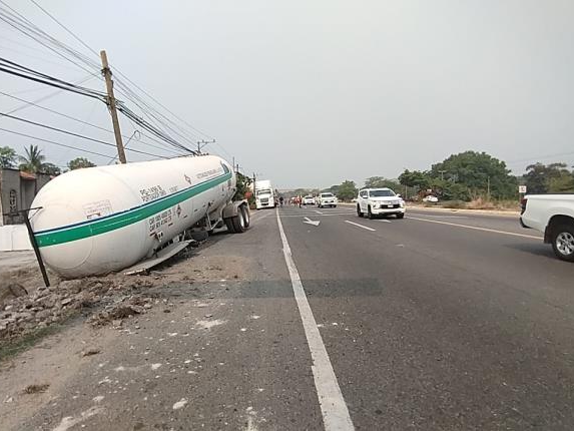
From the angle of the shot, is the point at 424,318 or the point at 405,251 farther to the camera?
the point at 405,251

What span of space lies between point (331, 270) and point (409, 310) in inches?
130

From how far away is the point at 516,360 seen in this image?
14.5ft

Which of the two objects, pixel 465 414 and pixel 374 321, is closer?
pixel 465 414

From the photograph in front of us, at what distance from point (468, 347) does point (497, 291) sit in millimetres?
2762

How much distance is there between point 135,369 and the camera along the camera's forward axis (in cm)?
433

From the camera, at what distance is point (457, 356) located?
4.53 meters

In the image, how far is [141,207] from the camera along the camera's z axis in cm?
980

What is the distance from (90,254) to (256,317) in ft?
14.4

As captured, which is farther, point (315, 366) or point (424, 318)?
point (424, 318)

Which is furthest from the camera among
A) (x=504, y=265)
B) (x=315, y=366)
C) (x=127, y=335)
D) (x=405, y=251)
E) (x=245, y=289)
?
(x=405, y=251)

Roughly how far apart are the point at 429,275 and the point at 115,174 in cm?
676

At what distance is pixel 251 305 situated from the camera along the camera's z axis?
671 cm

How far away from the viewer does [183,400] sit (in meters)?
3.63

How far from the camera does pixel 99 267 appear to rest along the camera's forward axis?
29.6 ft

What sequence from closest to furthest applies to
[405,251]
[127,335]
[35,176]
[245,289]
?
[127,335], [245,289], [405,251], [35,176]

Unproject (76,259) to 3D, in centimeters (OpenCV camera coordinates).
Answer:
(-413, 86, 870)

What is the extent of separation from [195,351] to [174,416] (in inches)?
56.2

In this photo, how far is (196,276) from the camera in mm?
9316

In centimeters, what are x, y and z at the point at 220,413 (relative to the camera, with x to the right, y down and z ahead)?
(-50, 149, 341)

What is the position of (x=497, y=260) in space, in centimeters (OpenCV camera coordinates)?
(448, 96, 1003)

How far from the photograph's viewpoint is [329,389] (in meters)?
3.80

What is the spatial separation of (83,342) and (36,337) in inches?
30.3
